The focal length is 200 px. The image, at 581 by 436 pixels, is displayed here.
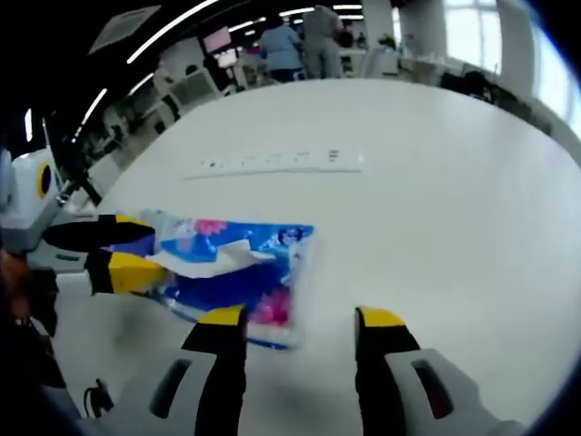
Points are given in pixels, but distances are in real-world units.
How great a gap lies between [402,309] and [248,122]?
453 mm

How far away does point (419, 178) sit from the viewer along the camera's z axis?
0.199 m

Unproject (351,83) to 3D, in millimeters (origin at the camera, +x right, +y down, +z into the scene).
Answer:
(200, -453, 524)

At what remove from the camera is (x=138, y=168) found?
1.518ft

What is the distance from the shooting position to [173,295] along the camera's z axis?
0.153 meters

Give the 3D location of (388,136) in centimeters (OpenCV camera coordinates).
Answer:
(15.5, -13.2, 26.9)

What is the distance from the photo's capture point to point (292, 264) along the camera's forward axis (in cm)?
12.6

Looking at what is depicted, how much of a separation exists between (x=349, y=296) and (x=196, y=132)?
55.7 cm

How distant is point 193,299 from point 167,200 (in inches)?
8.12

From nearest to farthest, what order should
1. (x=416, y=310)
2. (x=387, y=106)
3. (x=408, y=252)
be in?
(x=416, y=310), (x=408, y=252), (x=387, y=106)

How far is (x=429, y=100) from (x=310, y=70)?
2.043 meters

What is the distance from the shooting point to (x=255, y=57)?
10.838 ft

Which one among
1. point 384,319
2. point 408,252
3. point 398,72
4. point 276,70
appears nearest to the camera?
point 384,319

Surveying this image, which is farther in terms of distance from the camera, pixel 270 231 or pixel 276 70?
pixel 276 70

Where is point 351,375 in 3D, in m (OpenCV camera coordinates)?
(0.041, 0.109, 0.099)

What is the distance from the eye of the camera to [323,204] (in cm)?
20.4

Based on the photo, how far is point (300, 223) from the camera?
0.638 ft

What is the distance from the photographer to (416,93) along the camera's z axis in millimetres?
416

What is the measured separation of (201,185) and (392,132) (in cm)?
32.2

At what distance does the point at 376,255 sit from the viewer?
0.508 ft

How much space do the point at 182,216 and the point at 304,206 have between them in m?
0.170

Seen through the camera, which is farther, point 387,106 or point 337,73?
point 337,73

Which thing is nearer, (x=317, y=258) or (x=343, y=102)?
(x=317, y=258)
